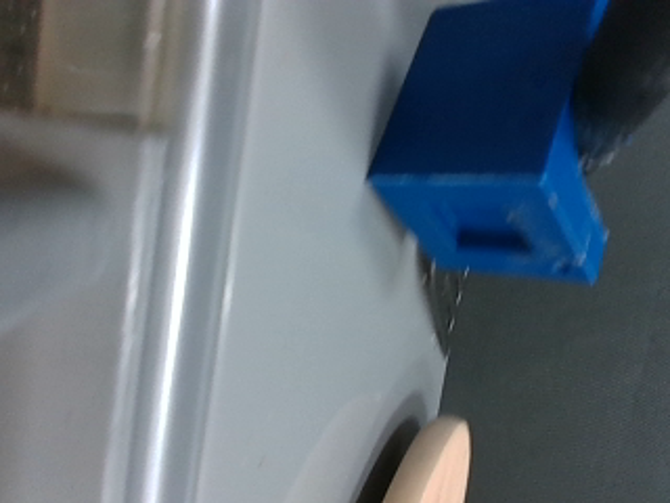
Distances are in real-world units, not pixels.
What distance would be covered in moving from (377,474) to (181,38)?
150 millimetres

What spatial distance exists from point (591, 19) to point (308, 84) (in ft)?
0.202

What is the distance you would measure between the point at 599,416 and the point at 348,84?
32.1 centimetres

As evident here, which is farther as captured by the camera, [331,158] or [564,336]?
[564,336]

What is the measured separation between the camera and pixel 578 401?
382 mm

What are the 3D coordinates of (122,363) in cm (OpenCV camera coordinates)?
(-3.2, 1.7, 9.3)

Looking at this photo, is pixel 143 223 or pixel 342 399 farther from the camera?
pixel 342 399

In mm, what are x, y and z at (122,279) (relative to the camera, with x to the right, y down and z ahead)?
(-32, 4, 92)

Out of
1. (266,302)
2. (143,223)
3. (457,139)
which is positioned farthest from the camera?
(457,139)

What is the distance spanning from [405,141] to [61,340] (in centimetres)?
8.0

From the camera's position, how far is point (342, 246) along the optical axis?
0.136 m

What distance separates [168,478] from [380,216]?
0.255 feet

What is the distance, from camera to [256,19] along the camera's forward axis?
0.305ft

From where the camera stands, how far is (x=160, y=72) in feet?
0.286

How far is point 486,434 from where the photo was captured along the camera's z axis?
409 mm

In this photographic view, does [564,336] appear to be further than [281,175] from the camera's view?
Yes

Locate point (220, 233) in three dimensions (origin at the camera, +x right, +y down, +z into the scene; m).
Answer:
(-0.019, -0.002, 0.096)

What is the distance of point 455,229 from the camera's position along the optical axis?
0.152m

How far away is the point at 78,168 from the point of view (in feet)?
0.297

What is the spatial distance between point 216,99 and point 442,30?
80 mm

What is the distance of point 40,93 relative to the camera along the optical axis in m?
0.090

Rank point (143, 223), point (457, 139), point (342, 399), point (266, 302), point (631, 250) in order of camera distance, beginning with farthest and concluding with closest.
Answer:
point (631, 250)
point (342, 399)
point (457, 139)
point (266, 302)
point (143, 223)

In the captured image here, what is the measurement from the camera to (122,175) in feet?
0.294
